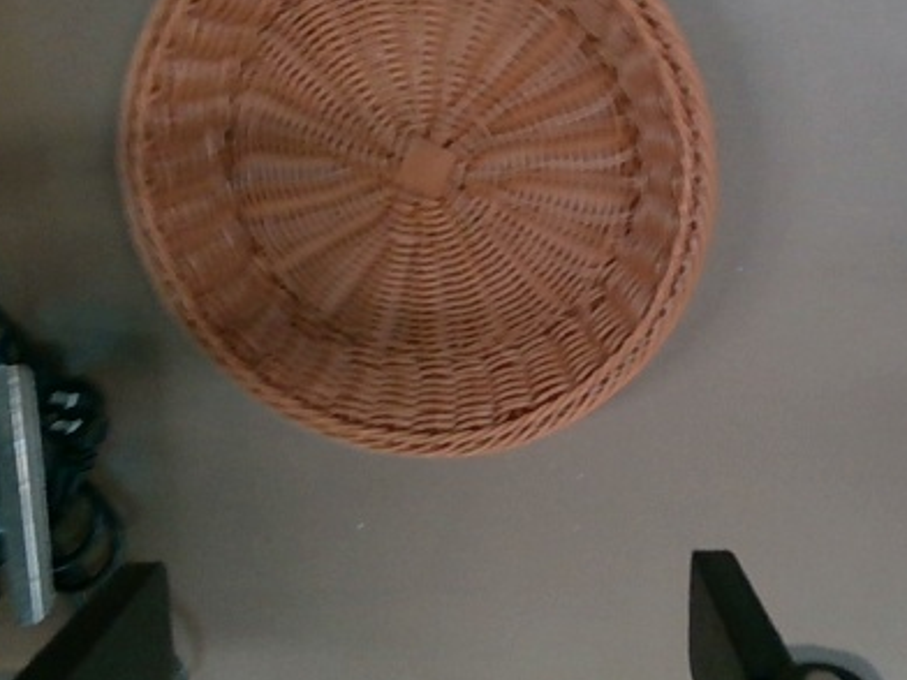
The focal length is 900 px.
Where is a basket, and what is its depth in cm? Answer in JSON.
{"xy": [422, 167], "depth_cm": 48.0}
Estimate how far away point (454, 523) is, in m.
0.551
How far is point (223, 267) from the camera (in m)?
0.483
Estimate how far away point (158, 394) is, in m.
0.537
